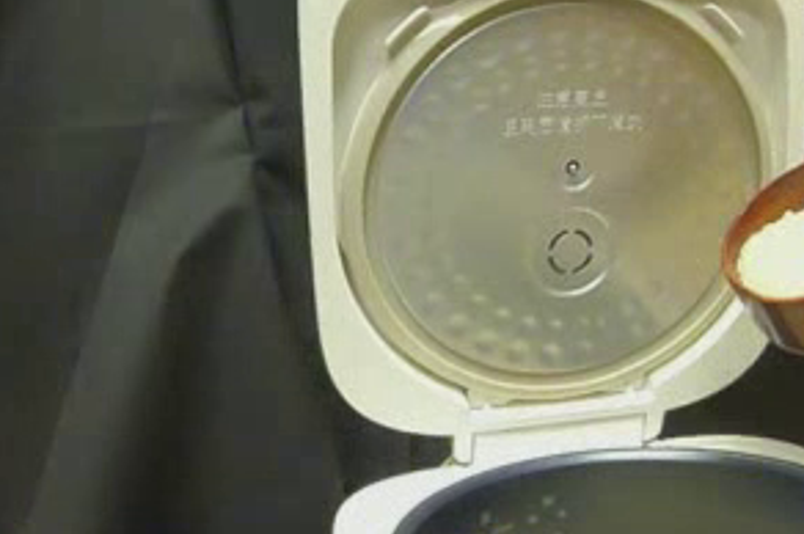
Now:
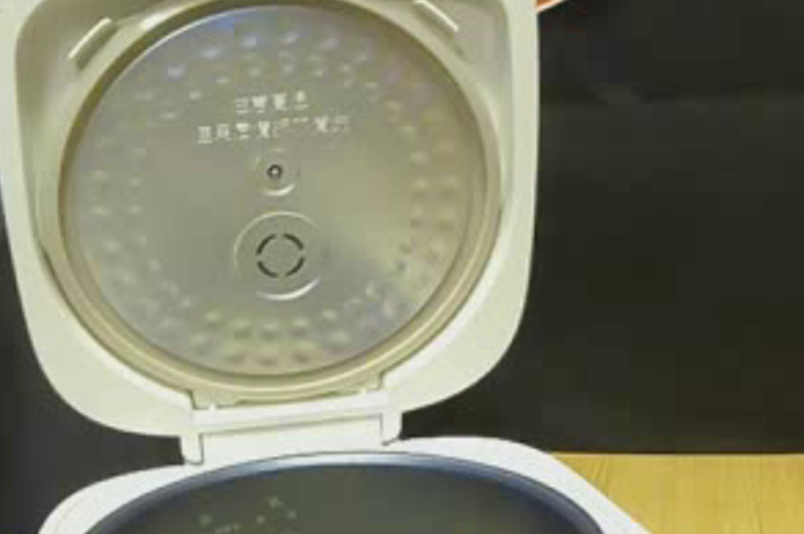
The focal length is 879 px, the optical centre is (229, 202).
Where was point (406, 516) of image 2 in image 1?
[673, 511]
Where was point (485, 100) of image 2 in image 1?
[763, 104]
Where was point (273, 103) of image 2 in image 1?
[575, 99]
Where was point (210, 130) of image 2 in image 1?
[516, 124]
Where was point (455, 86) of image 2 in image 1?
[739, 89]
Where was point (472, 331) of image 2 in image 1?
[735, 331]
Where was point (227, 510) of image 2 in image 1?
[505, 509]
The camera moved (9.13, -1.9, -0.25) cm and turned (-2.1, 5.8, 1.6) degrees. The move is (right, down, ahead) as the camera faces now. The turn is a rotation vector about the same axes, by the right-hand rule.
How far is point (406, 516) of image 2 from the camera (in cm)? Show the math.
Same point in image 1: (673, 511)
Lens distortion: too large to triangulate
Depth ≈ 38.1 cm
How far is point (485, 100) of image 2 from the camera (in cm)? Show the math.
Same point in image 1: (763, 104)
Lens distortion: too large to triangulate
Depth ≈ 36.4 cm
